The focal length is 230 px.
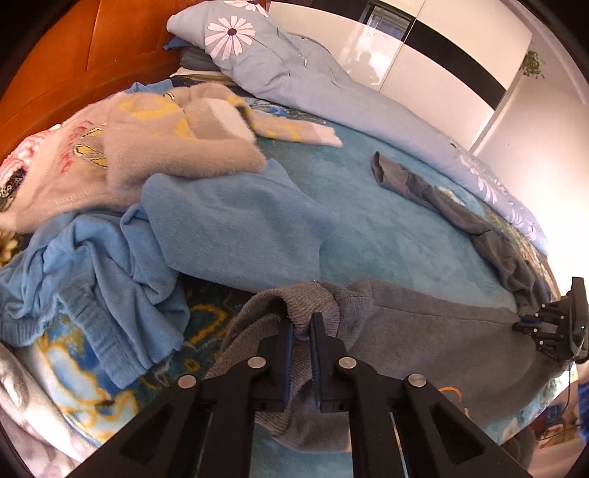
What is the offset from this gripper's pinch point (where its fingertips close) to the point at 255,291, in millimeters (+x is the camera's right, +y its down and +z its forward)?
(-30, -10, 29)

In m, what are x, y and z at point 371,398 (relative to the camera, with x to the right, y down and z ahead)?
(0.023, 0.044, 0.057)

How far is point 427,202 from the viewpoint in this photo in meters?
0.375

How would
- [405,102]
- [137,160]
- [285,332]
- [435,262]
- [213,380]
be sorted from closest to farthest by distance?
[213,380] < [285,332] < [137,160] < [435,262] < [405,102]

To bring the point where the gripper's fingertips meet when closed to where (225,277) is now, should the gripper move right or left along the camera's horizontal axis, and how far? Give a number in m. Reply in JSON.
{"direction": "left", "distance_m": 0.049}

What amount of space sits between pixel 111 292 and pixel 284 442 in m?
0.149

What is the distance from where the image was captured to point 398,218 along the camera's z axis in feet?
1.025

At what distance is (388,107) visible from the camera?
706mm

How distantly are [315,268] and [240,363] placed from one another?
5.13 inches

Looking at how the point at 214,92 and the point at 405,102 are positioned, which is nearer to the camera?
the point at 214,92

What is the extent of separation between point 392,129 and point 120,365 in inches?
28.17

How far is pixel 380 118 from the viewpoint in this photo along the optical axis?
1.741 feet

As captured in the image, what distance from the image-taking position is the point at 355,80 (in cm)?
133.8

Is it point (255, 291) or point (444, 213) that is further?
point (444, 213)

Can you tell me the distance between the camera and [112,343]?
0.315ft

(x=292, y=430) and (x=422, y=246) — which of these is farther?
(x=422, y=246)

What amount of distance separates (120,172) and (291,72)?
1.968ft

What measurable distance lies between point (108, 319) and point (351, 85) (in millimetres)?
1242

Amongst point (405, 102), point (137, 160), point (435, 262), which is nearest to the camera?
point (137, 160)

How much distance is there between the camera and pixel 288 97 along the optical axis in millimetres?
478

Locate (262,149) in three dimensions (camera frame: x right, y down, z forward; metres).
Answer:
(-0.054, -0.166, 0.317)

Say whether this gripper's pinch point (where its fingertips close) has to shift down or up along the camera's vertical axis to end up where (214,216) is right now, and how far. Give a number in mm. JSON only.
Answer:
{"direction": "up", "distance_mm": 64}

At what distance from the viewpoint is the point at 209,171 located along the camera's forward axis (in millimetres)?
177

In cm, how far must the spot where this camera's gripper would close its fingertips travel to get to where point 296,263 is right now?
6.2

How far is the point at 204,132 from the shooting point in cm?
23.9

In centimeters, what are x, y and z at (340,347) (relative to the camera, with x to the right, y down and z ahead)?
(1.8, 3.8, 8.9)

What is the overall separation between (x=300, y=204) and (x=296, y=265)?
57 millimetres
